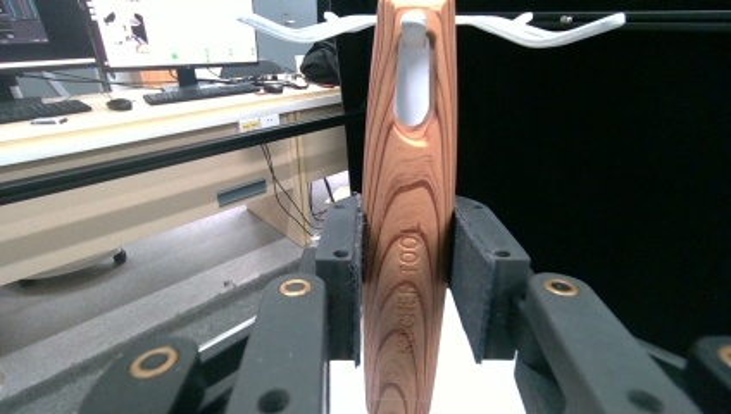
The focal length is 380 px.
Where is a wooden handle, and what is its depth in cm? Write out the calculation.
Position in the image: (409, 166)
Opposite edges: (364, 206), (452, 206)
Apparent size = 452 - 364 = 88 px
Real size ≈ 2.3 cm
Distance = focal length * real size / apparent size = 380 * 2.3 / 88 = 9.9 cm
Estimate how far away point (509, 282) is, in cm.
7.6
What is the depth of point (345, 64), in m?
1.322
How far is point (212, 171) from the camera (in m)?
1.407
